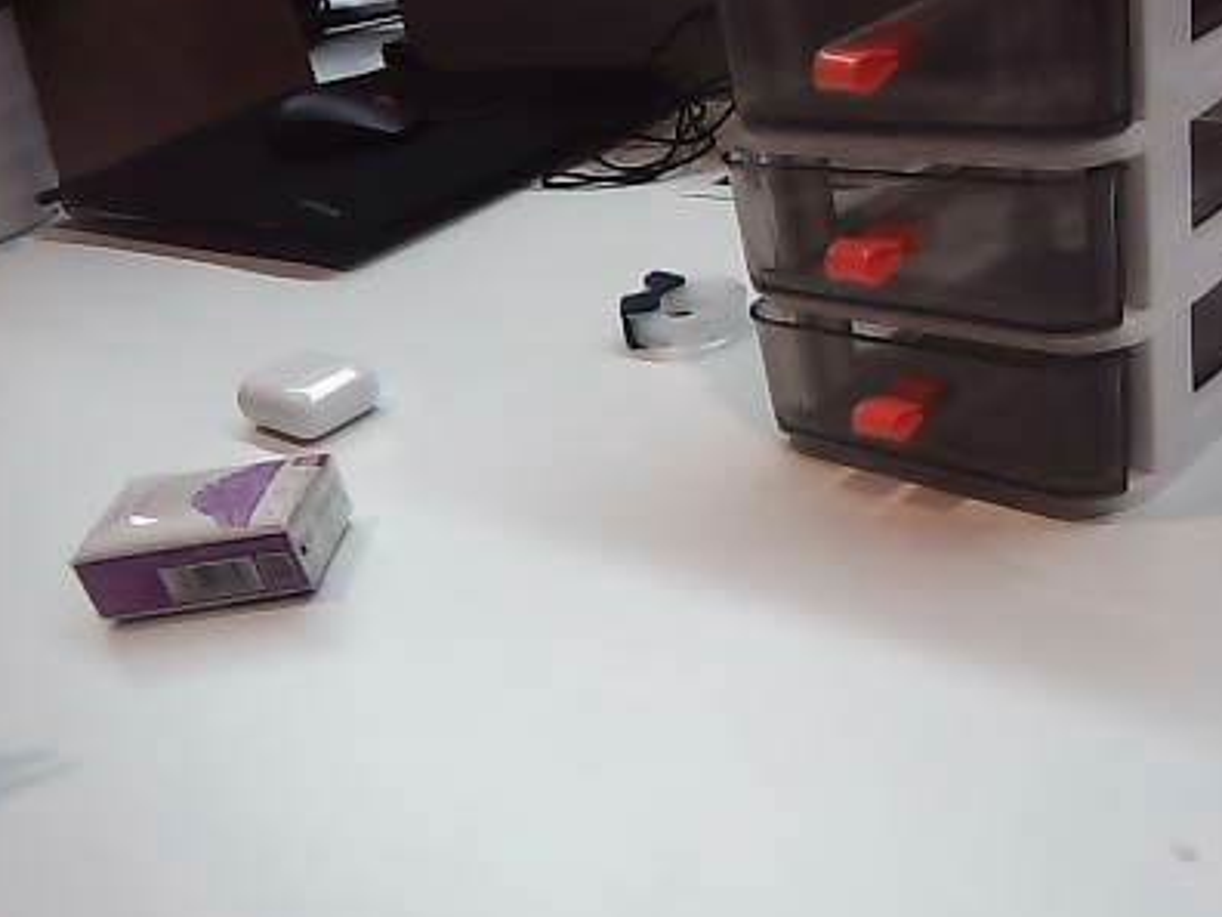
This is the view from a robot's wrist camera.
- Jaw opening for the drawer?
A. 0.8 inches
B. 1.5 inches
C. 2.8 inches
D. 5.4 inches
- B. 1.5 inches
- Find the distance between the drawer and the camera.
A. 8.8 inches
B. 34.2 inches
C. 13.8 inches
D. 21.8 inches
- C. 13.8 inches
